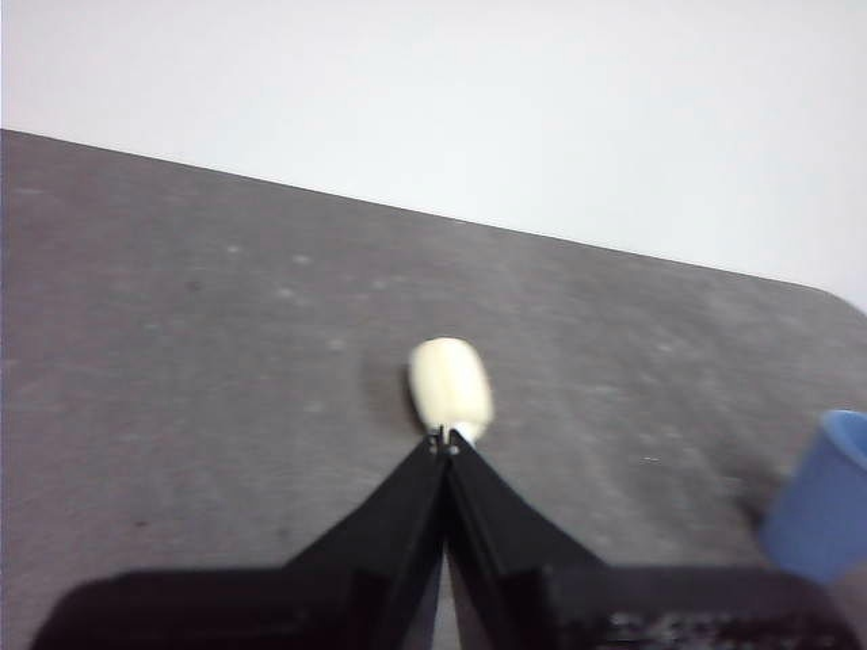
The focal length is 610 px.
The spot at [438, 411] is 26 millimeters above the table.
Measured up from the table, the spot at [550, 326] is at 0 millimeters.
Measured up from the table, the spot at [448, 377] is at 44 millimeters.
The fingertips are 195 millimeters off the table.
